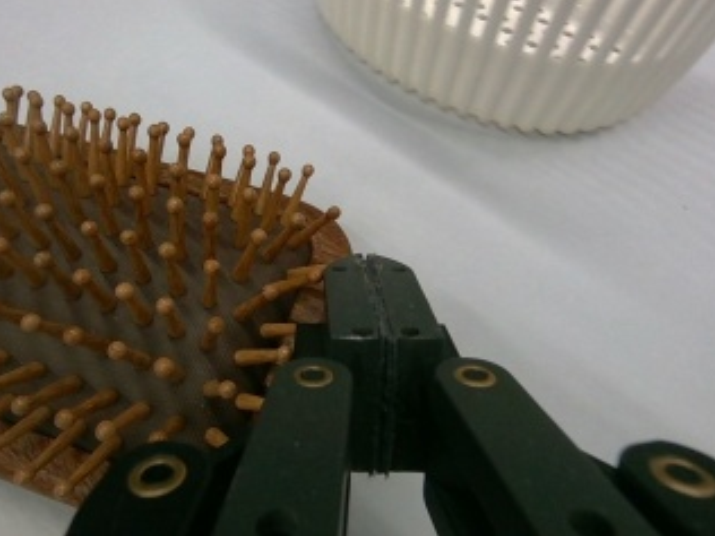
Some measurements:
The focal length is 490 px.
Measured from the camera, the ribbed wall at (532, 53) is 14.2 centimetres away.
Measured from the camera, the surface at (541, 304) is 13.7 centimetres away.
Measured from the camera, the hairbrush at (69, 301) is 9.4 centimetres away.
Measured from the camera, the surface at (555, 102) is 15.7 centimetres away.
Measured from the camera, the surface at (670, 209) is 16.1 centimetres away.
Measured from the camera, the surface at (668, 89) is 17.7 centimetres away.
